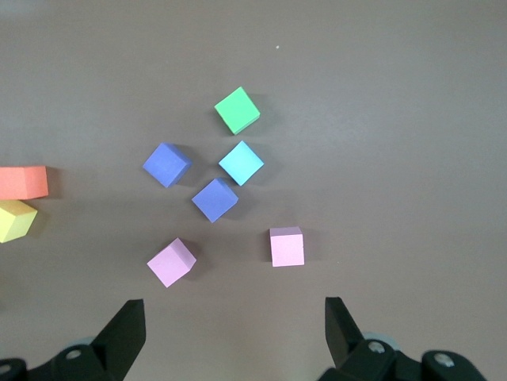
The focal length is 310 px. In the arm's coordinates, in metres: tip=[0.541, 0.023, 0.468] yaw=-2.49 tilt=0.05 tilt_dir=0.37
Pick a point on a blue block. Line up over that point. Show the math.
Blue block: at (168, 164)
Where the gripper would land: (259, 197)
Gap right in the image ≈ -0.168 m
Gap up in the image ≈ 0.070 m
Image right, in the arm's axes = (cos(yaw), sin(yaw)) = (cos(-2.49), sin(-2.49)) = (-0.795, -0.606)
Image up, in the arm's axes = (-sin(yaw), cos(yaw)) = (0.606, -0.795)
Move = gap right · image right + gap up · image up = -0.168 · (-0.795, -0.606) + 0.070 · (0.606, -0.795) = (0.176, 0.046) m
New position = tip + move = (0.541, 0.023) + (0.176, 0.046) = (0.717, 0.069) m
Distance to move = √(0.176² + 0.046²) = 0.182 m
Lined up before moving (within 0.02 m)? 0.182 ≥ 0.02, so no
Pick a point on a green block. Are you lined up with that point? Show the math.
Green block: at (238, 111)
Where the gripper would land: (259, 197)
Gap right in the image ≈ -0.034 m
Gap up in the image ≈ 0.164 m
Image right, in the arm's axes = (cos(yaw), sin(yaw)) = (cos(-2.49), sin(-2.49)) = (-0.795, -0.606)
Image up, in the arm's axes = (-sin(yaw), cos(yaw)) = (0.606, -0.795)
Move = gap right · image right + gap up · image up = -0.034 · (-0.795, -0.606) + 0.164 · (0.606, -0.795) = (0.126, -0.110) m
New position = tip + move = (0.541, 0.023) + (0.126, -0.110) = (0.667, -0.087) m
Distance to move = √(0.126² + (-0.110)²) = 0.167 m
Lined up (within 0.02 m)? 0.167 ≥ 0.02, so no
